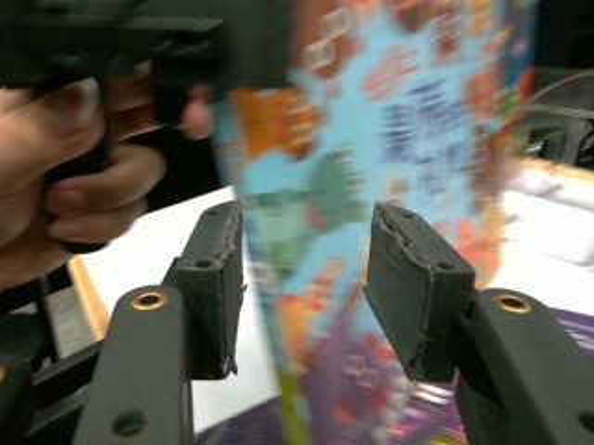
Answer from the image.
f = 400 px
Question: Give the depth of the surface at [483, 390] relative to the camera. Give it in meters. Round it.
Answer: about 0.07 meters

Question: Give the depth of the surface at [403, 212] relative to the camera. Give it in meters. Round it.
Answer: about 0.10 meters

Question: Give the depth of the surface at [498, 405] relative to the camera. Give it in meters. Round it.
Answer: about 0.07 meters

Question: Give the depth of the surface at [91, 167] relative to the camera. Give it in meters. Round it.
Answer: about 0.17 meters

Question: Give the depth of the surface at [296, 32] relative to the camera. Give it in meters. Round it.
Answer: about 0.11 meters

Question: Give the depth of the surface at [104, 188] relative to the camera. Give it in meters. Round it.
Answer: about 0.17 meters

